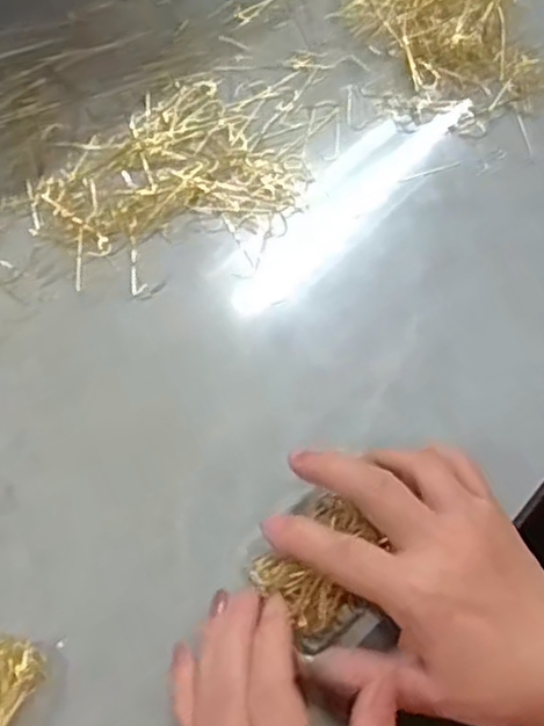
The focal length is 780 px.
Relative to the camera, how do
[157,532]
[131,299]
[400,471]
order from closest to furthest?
[400,471]
[157,532]
[131,299]

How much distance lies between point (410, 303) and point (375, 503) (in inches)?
5.66

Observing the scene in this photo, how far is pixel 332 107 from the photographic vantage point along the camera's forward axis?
51.0cm

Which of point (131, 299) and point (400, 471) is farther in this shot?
point (131, 299)

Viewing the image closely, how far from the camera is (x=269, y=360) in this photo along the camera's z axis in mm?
437

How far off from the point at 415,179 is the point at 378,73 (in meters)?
0.091

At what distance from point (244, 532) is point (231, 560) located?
0.56 inches

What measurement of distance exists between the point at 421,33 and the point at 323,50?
0.071 m

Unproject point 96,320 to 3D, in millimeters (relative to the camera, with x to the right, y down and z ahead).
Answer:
(-97, -25, 456)

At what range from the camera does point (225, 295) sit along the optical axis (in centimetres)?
45.5

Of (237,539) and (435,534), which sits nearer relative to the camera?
(435,534)

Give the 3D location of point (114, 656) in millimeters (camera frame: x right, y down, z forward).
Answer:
(-71, 135, 392)

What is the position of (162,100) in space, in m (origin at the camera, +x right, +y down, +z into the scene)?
(-0.073, -0.177, 0.522)

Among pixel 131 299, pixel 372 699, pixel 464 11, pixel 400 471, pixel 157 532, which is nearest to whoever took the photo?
pixel 372 699

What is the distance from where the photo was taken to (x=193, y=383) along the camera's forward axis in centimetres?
43.6

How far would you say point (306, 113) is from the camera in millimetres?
511

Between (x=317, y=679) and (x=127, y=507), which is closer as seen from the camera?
(x=317, y=679)

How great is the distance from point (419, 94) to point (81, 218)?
23.4 centimetres

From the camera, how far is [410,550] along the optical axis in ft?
1.133

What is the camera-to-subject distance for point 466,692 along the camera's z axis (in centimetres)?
34.0

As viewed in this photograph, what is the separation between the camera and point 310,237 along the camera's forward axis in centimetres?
47.4

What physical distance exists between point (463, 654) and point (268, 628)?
0.083 metres

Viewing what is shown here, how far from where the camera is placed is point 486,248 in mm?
463
